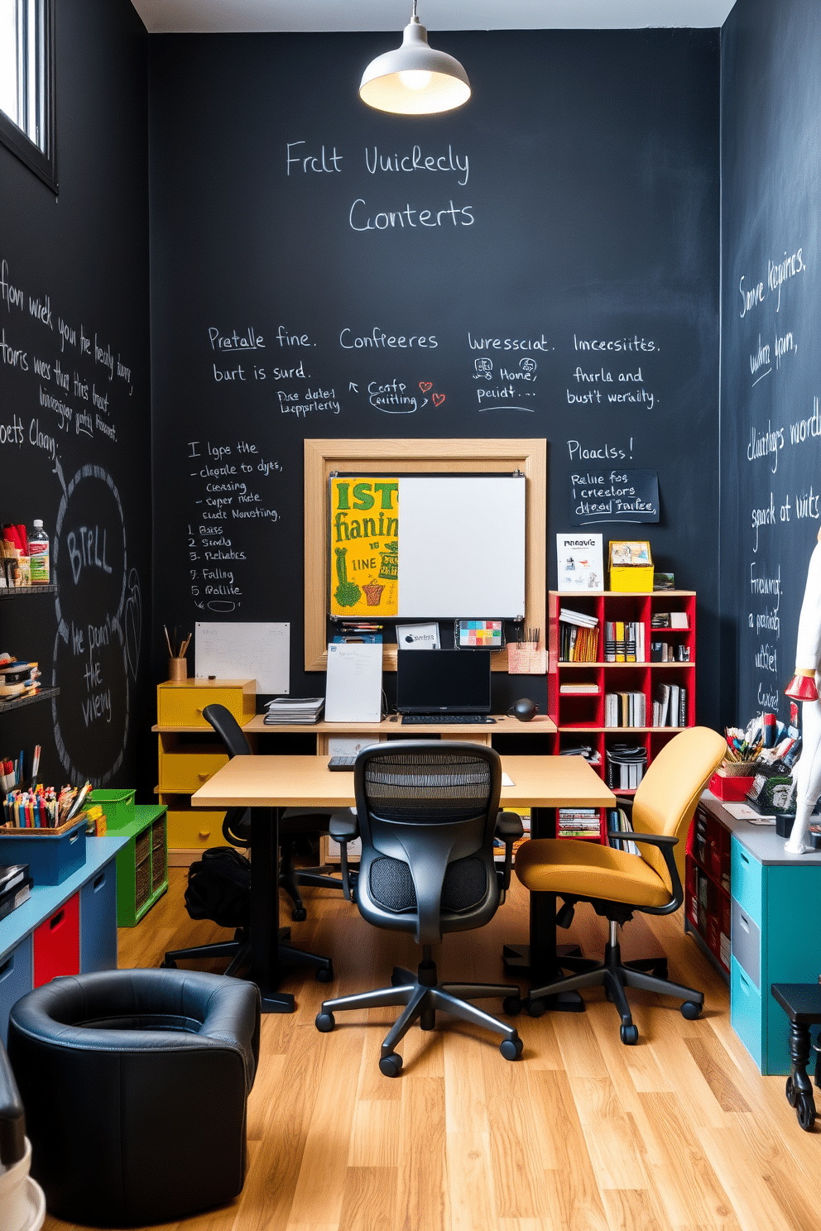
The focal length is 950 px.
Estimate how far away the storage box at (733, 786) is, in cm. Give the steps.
Opposite edges: (708, 785), (752, 785)
Physical span ≈ 16.1 cm
Span in the image = 752 - 708 = 44 px
Distance from the camera = focal length * physical span / span in the image = 950 * 16.1 / 44 = 347.6 cm
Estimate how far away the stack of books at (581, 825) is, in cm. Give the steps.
Opposite edges: (558, 823), (600, 823)
Physical span ≈ 21.8 cm
Span in the image = 600 - 558 = 42 px
Distance from the camera = focal length * physical span / span in the image = 950 * 21.8 / 42 = 493.1 cm
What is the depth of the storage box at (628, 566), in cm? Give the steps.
Opposite edges: (631, 541), (631, 592)
Physical span ≈ 26.9 cm
Span in the image = 592 - 541 = 51 px
Distance from the camera = focal length * physical span / span in the image = 950 * 26.9 / 51 = 501.1 cm
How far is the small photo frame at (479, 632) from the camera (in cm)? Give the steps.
Opposite edges: (454, 633), (503, 634)
Physical span ≈ 26.5 cm
Span in the image = sqrt((503 - 454)^2 + (634 - 633)^2) = 49 px
Distance from the camera = focal length * physical span / span in the image = 950 * 26.5 / 49 = 513.8 cm
